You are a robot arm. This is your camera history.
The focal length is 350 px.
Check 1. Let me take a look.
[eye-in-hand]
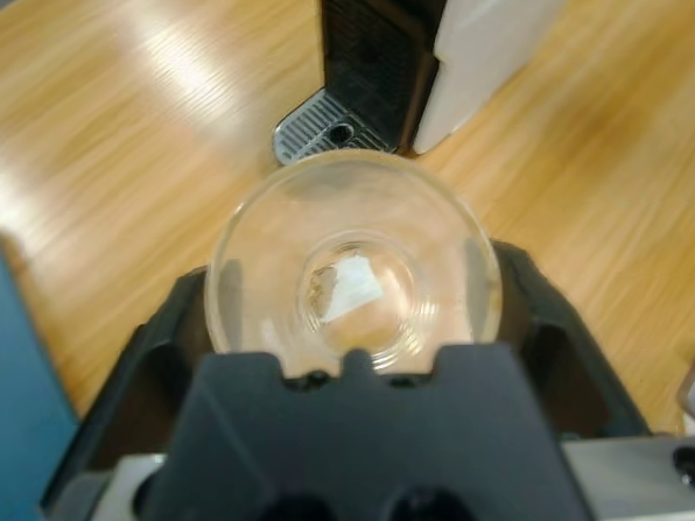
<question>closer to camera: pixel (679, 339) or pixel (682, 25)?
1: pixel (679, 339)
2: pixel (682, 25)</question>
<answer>1</answer>
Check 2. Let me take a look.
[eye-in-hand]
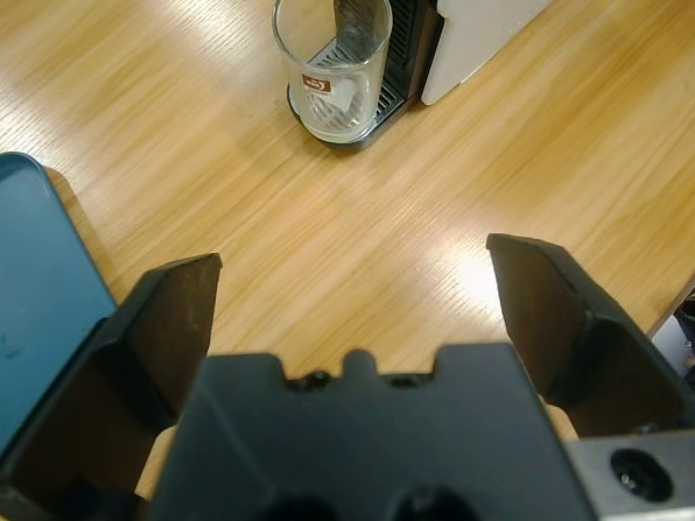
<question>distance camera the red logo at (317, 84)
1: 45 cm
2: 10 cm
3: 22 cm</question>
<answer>3</answer>
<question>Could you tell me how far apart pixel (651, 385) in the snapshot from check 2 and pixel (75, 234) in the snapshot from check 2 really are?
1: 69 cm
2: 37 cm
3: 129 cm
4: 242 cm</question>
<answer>2</answer>
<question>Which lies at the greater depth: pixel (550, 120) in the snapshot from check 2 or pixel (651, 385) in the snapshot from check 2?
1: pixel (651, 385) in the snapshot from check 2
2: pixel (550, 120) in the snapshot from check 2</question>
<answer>2</answer>
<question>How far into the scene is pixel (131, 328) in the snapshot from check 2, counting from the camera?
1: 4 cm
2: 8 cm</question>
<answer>2</answer>
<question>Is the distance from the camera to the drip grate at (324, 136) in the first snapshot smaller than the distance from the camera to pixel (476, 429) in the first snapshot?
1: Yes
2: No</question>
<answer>2</answer>
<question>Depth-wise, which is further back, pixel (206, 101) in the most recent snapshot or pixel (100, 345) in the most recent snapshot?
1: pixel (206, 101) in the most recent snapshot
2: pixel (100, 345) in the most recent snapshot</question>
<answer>1</answer>
